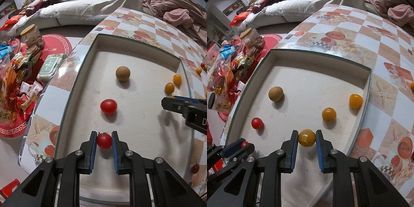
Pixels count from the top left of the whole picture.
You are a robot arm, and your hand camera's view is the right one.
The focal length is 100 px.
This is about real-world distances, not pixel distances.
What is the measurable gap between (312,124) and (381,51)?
23.6 centimetres

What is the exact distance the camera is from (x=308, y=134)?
0.369ft

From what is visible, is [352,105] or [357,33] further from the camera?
[357,33]

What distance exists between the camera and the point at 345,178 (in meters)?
0.04

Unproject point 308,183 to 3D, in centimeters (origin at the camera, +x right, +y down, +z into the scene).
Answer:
(-0.1, 13.1, 12.3)

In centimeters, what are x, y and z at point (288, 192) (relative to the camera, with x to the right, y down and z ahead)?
(-3.9, 16.2, 12.1)

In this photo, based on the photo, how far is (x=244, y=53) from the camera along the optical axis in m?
0.55

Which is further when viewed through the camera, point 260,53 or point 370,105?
point 260,53

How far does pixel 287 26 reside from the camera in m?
1.17

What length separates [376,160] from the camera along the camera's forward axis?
11.6cm

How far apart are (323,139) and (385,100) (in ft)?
0.46

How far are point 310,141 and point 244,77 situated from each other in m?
0.52

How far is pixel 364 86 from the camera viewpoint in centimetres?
15.4

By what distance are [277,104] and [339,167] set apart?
152 millimetres

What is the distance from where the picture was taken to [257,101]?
0.622 ft

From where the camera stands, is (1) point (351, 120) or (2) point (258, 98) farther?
(2) point (258, 98)

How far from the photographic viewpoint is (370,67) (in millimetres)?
163
